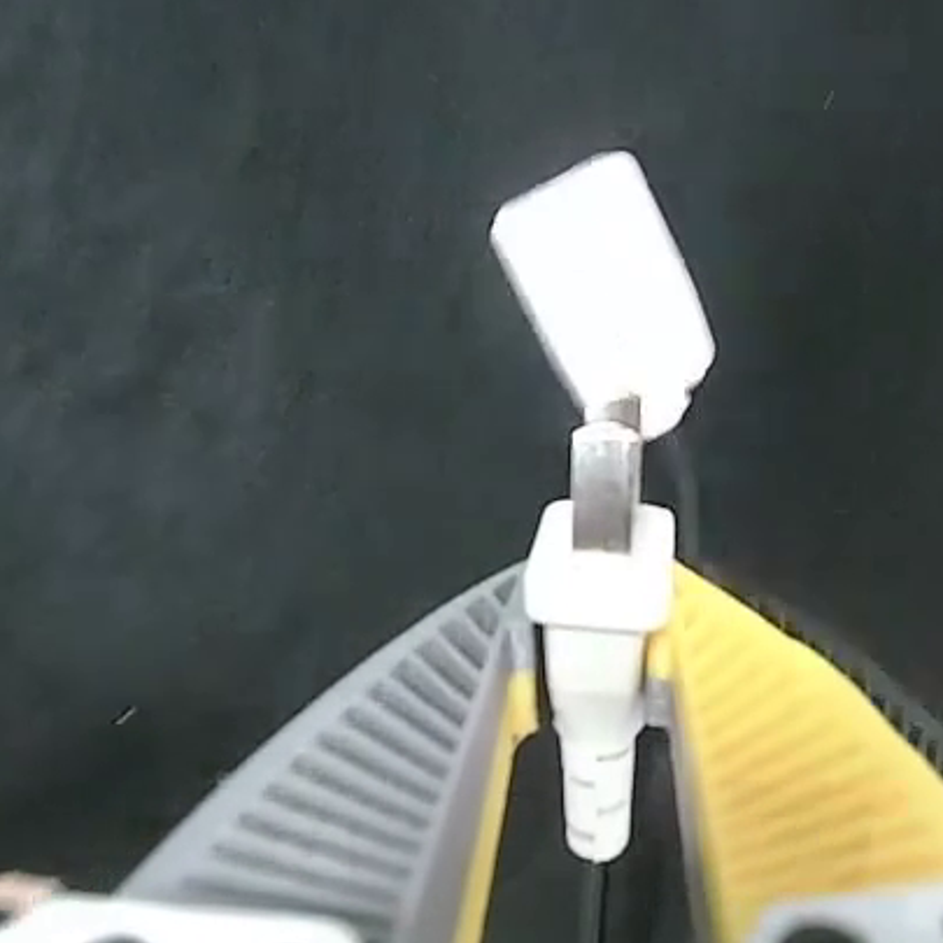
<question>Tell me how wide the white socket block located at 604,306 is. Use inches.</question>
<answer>1.4 inches</answer>
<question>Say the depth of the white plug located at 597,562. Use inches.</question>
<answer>4.7 inches</answer>
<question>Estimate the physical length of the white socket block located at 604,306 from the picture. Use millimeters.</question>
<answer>61 millimeters</answer>
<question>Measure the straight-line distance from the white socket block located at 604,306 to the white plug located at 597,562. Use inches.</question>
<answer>4.6 inches</answer>
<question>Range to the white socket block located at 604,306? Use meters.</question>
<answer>0.228 meters</answer>
